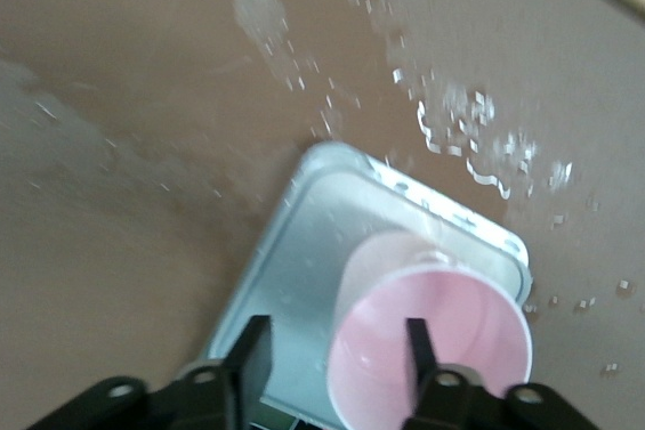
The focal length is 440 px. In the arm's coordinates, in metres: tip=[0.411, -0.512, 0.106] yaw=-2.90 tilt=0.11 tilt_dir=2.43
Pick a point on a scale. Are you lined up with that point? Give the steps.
Scale: pixel (338, 243)
Spot straight below the gripper: (337, 324)
Gap right in the image ~ 0.001 m
Gap up in the image ~ 0.022 m
Image right, in the arm's axes = (cos(yaw), sin(yaw)) = (cos(-2.90), sin(-2.90)) = (-0.971, -0.239)
Image up, in the arm's axes = (-sin(yaw), cos(yaw)) = (0.239, -0.971)
Move = gap right * image right + gap up * image up = 0.001 * (-0.971, -0.239) + 0.022 * (0.239, -0.971) = (0.004, -0.022) m
Target = tip + move = (0.411, -0.512) + (0.004, -0.022) = (0.415, -0.534) m
Distance to move = sqrt(0.004**2 + (-0.022)**2) = 0.022 m
Lined up (within 0.02 m)? 0.022 >= 0.02, so no
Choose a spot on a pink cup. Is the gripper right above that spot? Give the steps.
Pink cup: pixel (474, 327)
Spot straight below the gripper: (337, 324)
Gap right in the image ~ 0.070 m
Gap up in the image ~ -0.021 m
Image right, in the arm's axes = (cos(yaw), sin(yaw)) = (cos(-2.90), sin(-2.90)) = (-0.971, -0.239)
Image up, in the arm's axes = (-sin(yaw), cos(yaw)) = (0.239, -0.971)
Move = gap right * image right + gap up * image up = 0.070 * (-0.971, -0.239) + (-0.021) * (0.239, -0.971) = (-0.073, 0.004) m
Target = tip + move = (0.411, -0.512) + (-0.073, 0.004) = (0.338, -0.508) m
Distance to move = sqrt((-0.073)**2 + 0.004**2) = 0.073 m
Lined up (within 0.02 m)? 0.073 >= 0.02, so no
